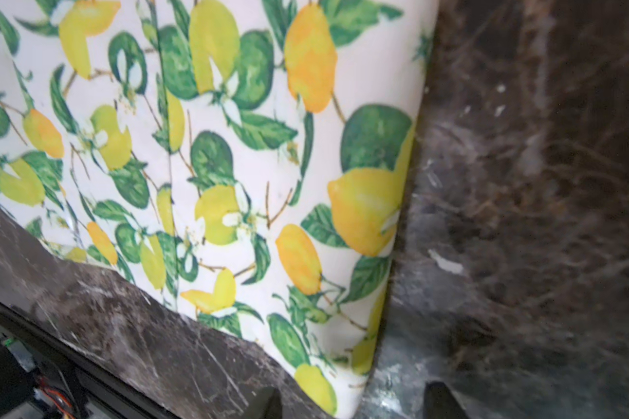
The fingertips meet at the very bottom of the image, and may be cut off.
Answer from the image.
Q1. What's the camera depth reading for the lemon cloth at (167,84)?
a. 4 in b. 2 in
A1. a. 4 in

Q2. left or right of the gripper, the lemon cloth?
a. left b. right
A2. a. left

